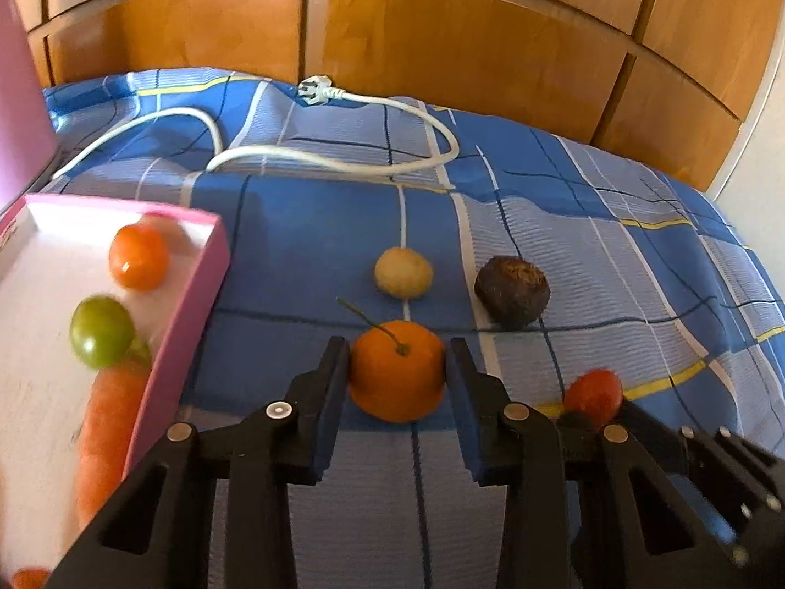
How far should the jaws open to grab the pale yellow fruit located at (403, 272)?
Answer:
2.8 centimetres
ok so the pale yellow fruit located at (403, 272) and the orange fruit located at (397, 386), which one is further away from the camera in this shot
Answer:
the pale yellow fruit
What's the z-distance of the blue checked bedsheet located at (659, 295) from the camera?
Answer:
20.5 centimetres
Checking: how far is the green tomato located at (110, 324) from my camera right now?
Answer:
9.6 centimetres
